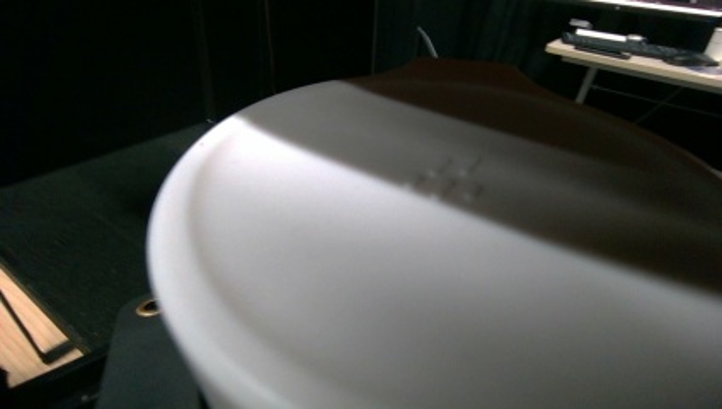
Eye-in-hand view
[INFO] the point at (687,109) z distance from camera: 1.31m
[INFO] the point at (579,17)/the point at (693,43) closer to camera: the point at (693,43)
[INFO] farther object (the point at (508,31) | the point at (649,121)): the point at (508,31)
[INFO] d(the point at (508,31), the point at (687,109)): 0.75m
[INFO] depth to the point at (566,43): 1.21m
[INFO] direct distance the point at (693,43)–the point at (559,48): 0.49m
[INFO] range to the point at (559,48): 1.16m
